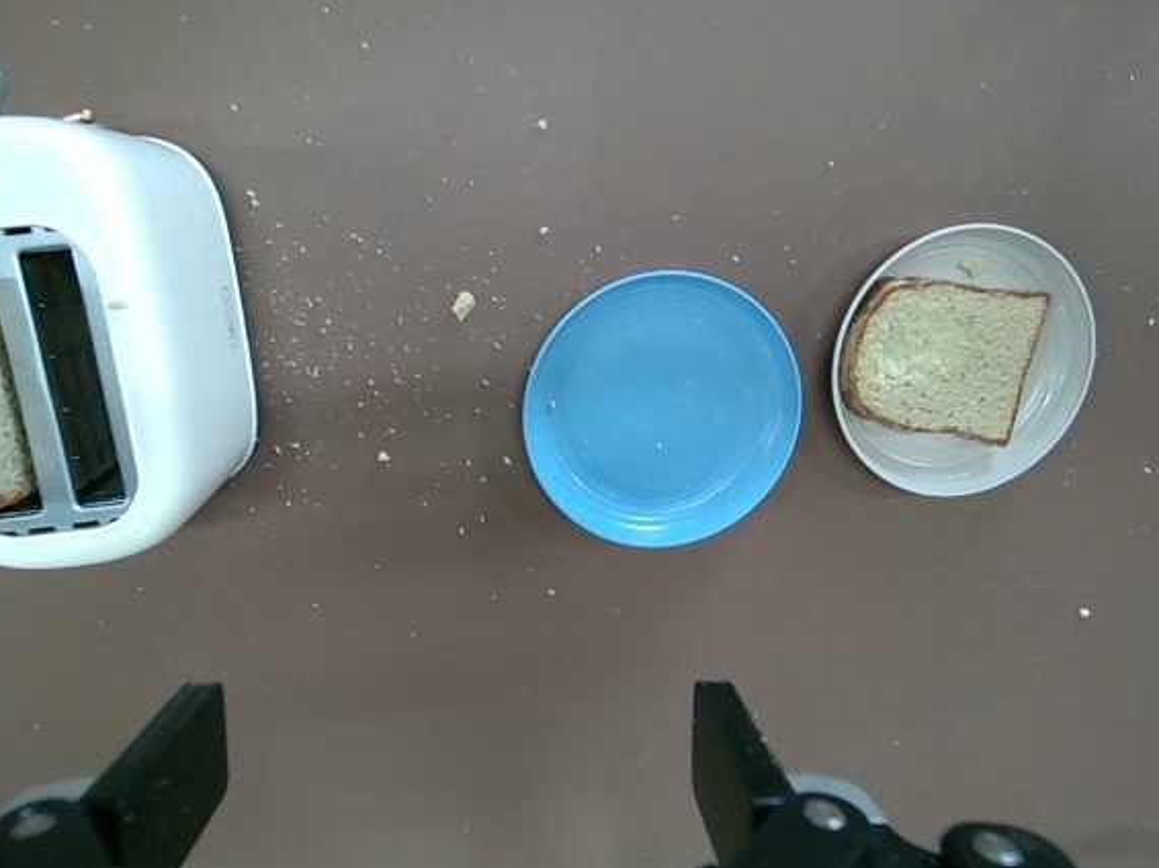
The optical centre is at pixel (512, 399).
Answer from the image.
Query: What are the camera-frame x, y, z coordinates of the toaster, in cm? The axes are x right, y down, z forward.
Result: (-19.7, -8.0, 36.7)
